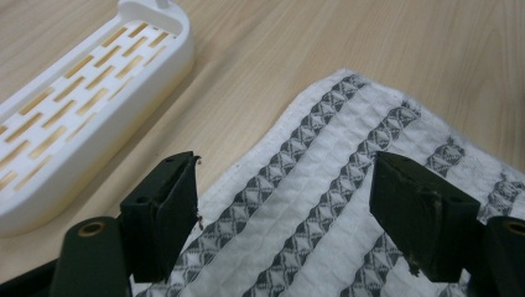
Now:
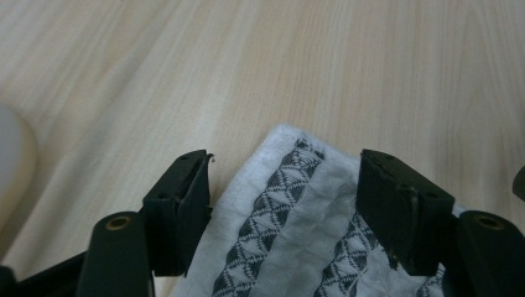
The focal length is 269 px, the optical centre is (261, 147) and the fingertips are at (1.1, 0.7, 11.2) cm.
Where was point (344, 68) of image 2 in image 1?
[391, 47]
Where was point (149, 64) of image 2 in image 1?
[263, 25]
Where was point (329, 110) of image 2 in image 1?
[376, 68]
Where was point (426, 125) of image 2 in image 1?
[444, 89]
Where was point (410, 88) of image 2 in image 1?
[436, 67]
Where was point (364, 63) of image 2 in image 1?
[405, 47]
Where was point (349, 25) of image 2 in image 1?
[399, 24]
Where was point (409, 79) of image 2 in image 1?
[437, 61]
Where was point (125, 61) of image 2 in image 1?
[249, 21]
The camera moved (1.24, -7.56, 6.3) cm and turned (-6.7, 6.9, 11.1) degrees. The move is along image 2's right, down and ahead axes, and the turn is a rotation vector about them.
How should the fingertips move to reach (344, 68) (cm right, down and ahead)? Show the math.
Match in image 1: (391, 47)
Lens distortion: small
Without the rotation = (391, 47) rotated by (6.7, -6.9, -11.1) degrees = (335, -6)
Parallax in y = -6 - 68 = -74 px
Pixels from centre = -6 - 147 = -153 px
Depth = (focal length * move down - pixels from centre * move ahead) / parallax = (269 * (-7.56) - (-153) * 6.3) / (-74) = (-2033.64 - (-963.9)) / (-74) = -1069.74 / (-74) = 14.5 cm
Right of the camera = (x - centre x) * depth / focal length = (344 - 261) * 14.5 / 269 = 4.5 cm
Down from the camera = (y - centre y) * depth / focal length = (68 - 147) * 14.5 / 269 = -4.3 cm
Offset = (right, down, depth) - fingertips = (4.5, -4.3, 14.5) - (1.1, 0.7, 11.2) = (3.4, -5.0, 3.3) cm
Between the fingers? no
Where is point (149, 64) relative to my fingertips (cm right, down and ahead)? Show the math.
Match in image 1: (263, 25)
Lens distortion: small
Without the rotation = (263, 25) rotated by (6.7, -6.9, -11.1) degrees = (201, -12)
Parallax in y = -12 - 64 = -76 px
Pixels from centre = -12 - 147 = -159 px
Depth = (focal length * move down - pixels from centre * move ahead) / parallax = (269 * (-7.56) - (-159) * 6.3) / (-76) = (-2033.64 - (-1001.7)) / (-76) = -1031.94 / (-76) = 13.6 cm
Right of the camera = (x - centre x) * depth / focal length = (149 - 261) * 13.6 / 269 = -5.7 cm
Down from the camera = (y - centre y) * depth / focal length = (64 - 147) * 13.6 / 269 = -4.2 cm
Offset = (right, down, depth) - fingertips = (-5.7, -4.2, 13.6) - (1.1, 0.7, 11.2) = (-6.8, -4.9, 2.4) cm
Between the fingers? no
